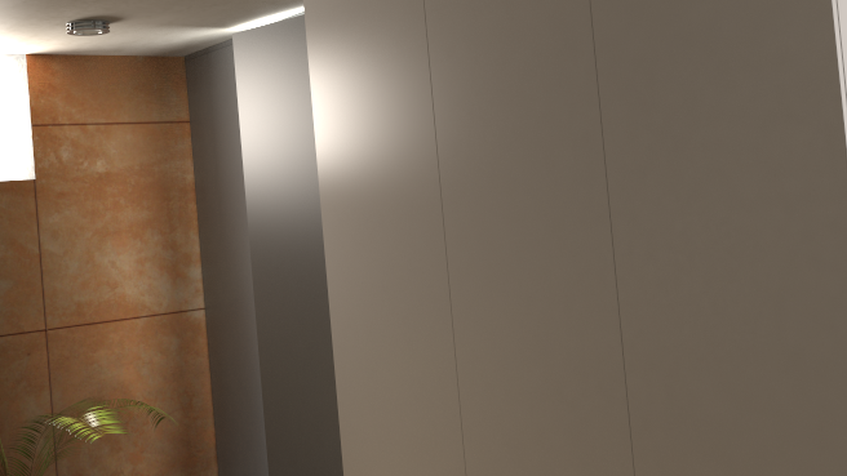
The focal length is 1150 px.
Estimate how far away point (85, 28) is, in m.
4.813
